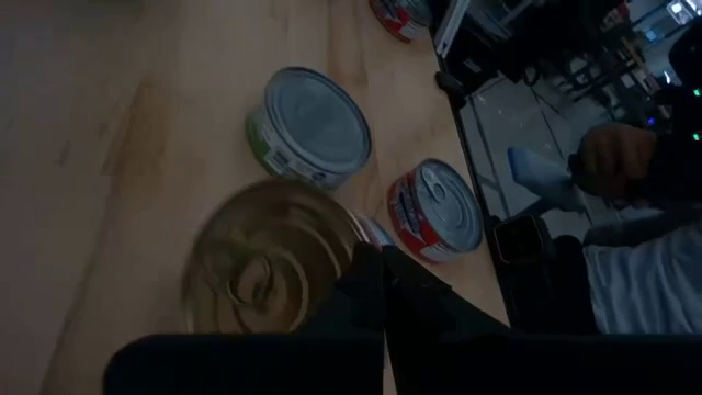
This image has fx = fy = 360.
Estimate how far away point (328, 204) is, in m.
0.129
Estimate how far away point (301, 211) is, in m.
0.130
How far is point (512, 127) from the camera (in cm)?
317.7
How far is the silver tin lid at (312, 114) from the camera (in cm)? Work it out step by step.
Real span ~ 8.2 cm
Endpoints: (273, 75), (363, 165)
Span in the image = sqrt((363 - 273)**2 + (165 - 75)**2) = 127 px
Distance from the camera = focal length * real span / span in the image = 360 * 8.2 / 127 = 23.2 cm
